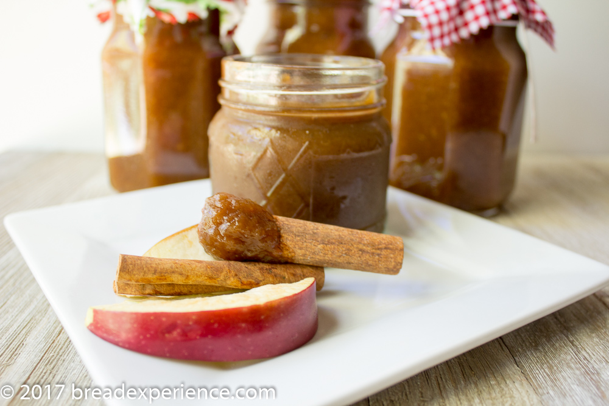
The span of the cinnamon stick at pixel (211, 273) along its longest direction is 7.2 cm.
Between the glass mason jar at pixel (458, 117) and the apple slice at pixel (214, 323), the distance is 18.3 cm.
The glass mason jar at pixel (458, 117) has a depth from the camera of 37.5 cm.
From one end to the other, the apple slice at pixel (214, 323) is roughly 7.1 cm.
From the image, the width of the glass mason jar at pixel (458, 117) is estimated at 8.1 cm.
